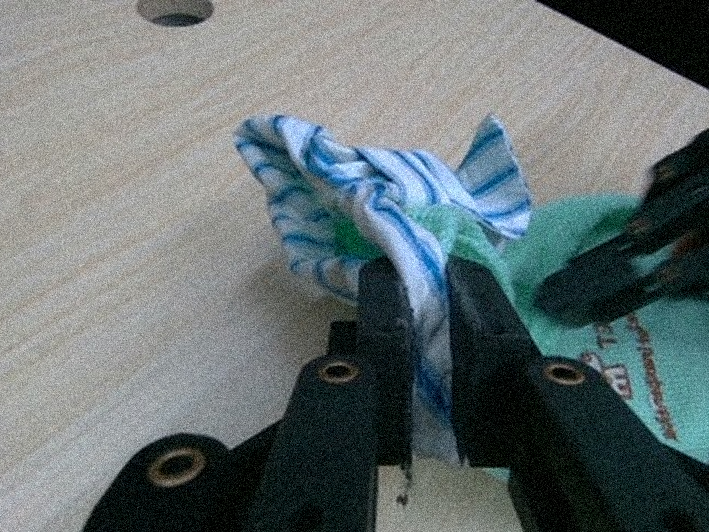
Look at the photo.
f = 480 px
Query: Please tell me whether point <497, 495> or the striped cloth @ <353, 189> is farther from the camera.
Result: point <497, 495>
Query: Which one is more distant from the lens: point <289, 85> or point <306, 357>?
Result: point <289, 85>
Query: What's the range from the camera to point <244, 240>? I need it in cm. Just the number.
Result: 22.8
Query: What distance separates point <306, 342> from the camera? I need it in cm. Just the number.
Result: 20.2
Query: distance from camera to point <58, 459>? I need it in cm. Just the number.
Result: 16.8
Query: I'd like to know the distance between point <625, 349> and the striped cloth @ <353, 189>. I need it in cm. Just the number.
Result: 16.3
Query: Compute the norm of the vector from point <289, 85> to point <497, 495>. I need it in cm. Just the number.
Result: 25.0
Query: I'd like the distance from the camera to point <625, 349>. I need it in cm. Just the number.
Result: 20.6
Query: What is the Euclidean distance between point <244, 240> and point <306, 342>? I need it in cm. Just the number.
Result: 6.0
